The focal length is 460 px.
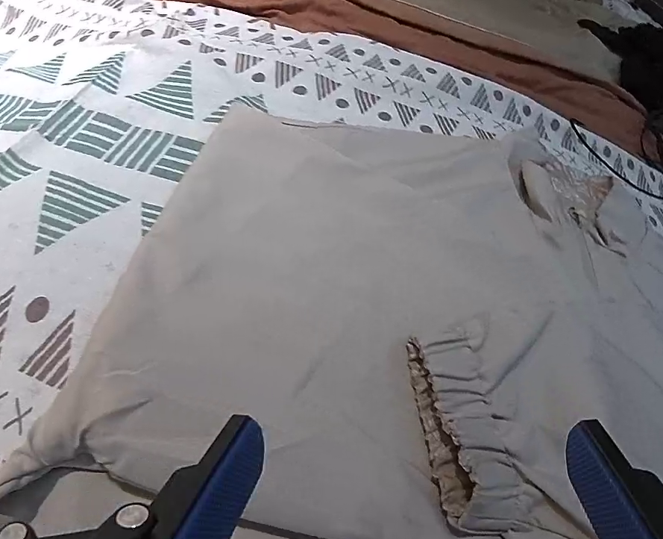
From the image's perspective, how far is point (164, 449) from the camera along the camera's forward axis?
0.565ft

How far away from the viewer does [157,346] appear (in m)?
0.209

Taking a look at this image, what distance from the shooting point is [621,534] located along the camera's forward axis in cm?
6.8

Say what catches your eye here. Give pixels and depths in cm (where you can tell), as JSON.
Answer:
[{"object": "large beige zip jacket", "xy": [324, 274], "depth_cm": 27.1}, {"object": "patterned bedspread", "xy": [4, 154]}, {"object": "gathered elastic cuff", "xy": [459, 438], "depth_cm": 20.2}]

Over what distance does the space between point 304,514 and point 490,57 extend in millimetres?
665

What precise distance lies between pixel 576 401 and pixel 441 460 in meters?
0.107

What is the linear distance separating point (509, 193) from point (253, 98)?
24.9cm

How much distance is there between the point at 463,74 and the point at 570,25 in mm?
505

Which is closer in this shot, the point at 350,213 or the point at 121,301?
the point at 121,301

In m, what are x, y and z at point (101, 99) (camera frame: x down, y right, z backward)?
(-0.148, -0.205, -0.350)

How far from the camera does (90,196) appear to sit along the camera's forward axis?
282 mm

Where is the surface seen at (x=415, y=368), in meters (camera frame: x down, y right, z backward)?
(0.053, 0.044, -0.242)

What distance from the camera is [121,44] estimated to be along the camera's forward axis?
1.336 feet

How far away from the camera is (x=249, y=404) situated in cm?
20.5

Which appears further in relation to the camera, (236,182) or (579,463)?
(236,182)

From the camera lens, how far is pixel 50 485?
0.509 ft

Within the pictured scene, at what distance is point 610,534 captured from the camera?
0.240 ft

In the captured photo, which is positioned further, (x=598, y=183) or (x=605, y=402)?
(x=598, y=183)
